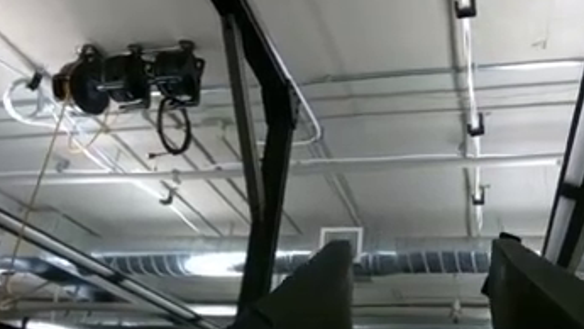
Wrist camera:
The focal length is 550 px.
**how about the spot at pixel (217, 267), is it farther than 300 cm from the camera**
yep

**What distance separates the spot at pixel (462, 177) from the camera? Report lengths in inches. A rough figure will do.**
I'd say 144 in.

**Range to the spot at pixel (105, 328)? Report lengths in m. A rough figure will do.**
About 5.79 m.

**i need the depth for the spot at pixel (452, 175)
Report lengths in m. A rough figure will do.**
About 3.67 m from the camera.

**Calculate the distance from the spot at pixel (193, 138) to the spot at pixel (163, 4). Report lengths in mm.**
~1142 mm

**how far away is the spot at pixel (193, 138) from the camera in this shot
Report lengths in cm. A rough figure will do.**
I'd estimate 362 cm.

